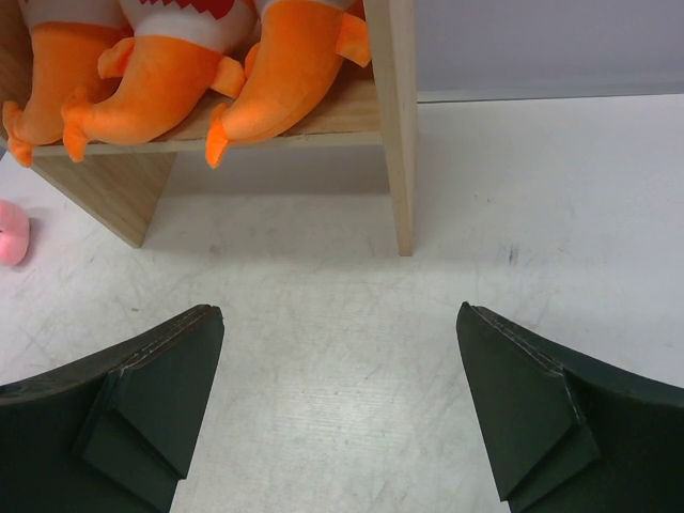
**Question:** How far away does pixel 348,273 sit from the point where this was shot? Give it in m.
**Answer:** 0.521

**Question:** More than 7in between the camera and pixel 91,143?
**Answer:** Yes

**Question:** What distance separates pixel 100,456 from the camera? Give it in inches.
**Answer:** 3.0

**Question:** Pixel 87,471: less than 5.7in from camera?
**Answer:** Yes

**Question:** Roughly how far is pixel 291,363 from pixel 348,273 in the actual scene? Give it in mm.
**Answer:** 129

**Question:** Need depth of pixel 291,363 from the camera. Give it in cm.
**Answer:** 48.2

